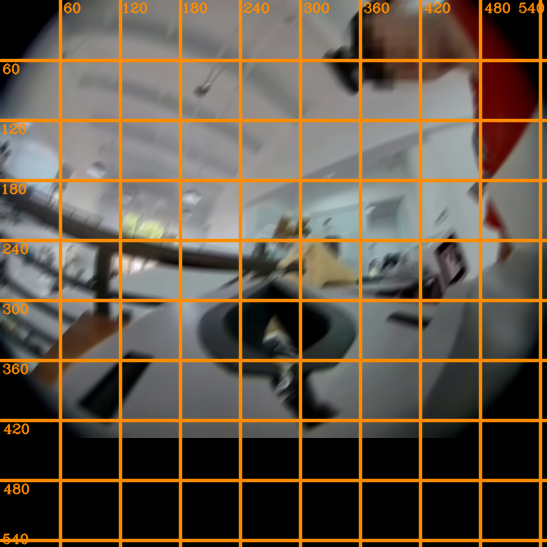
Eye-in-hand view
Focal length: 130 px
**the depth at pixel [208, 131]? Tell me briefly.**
Depth: 9.1 feet.

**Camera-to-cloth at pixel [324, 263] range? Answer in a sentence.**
That's 0.5 feet.

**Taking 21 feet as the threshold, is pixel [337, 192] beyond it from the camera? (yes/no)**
No.

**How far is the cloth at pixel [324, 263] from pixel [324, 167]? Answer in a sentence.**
I'd say 6.0 feet.

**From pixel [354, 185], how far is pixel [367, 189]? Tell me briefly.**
About 1.2 feet.

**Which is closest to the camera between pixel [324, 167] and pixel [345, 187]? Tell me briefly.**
Closer: pixel [324, 167]

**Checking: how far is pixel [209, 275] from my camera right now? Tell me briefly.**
About 6.1 feet from the camera.

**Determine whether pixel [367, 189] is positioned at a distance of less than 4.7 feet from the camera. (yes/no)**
No.

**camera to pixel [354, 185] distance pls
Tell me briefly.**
10.0 feet.

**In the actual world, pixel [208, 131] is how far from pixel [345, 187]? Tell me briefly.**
Roughly 12.9 feet.

